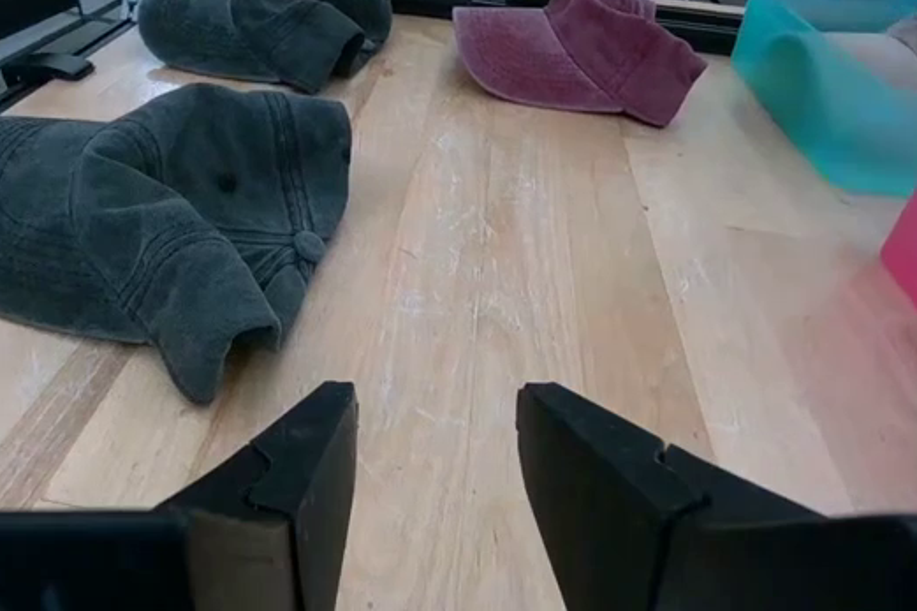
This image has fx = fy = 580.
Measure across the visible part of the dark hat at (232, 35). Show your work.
True span ≈ 20.1 cm
Edge pixels: (141, 35), (388, 35)
Apparent span = 388 - 141 = 247 px
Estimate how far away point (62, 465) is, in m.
0.200
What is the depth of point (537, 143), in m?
0.398
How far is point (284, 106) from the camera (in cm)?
30.3
